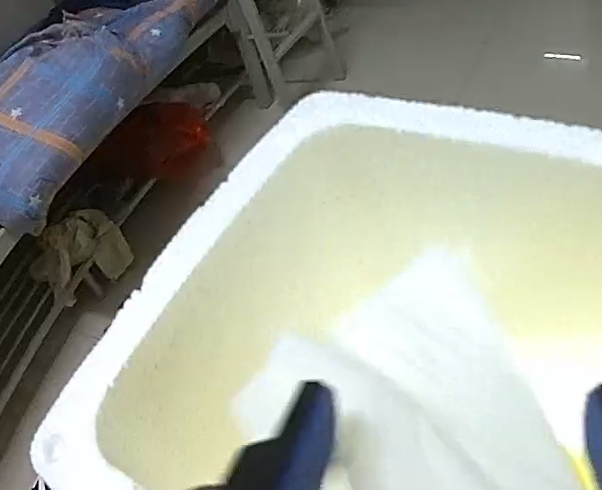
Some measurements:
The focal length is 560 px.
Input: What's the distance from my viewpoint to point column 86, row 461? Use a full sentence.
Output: Point column 86, row 461 has a depth from the camera of 138 mm.
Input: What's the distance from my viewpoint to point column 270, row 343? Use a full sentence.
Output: Point column 270, row 343 has a depth from the camera of 207 mm.
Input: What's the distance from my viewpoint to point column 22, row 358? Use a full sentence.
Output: Point column 22, row 358 has a depth from the camera of 1442 mm.
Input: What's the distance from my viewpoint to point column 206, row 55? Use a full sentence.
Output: Point column 206, row 55 has a depth from the camera of 2298 mm.
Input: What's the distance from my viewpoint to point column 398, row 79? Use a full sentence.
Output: Point column 398, row 79 has a depth from the camera of 1964 mm.
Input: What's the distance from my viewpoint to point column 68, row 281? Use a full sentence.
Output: Point column 68, row 281 has a depth from the camera of 1522 mm.
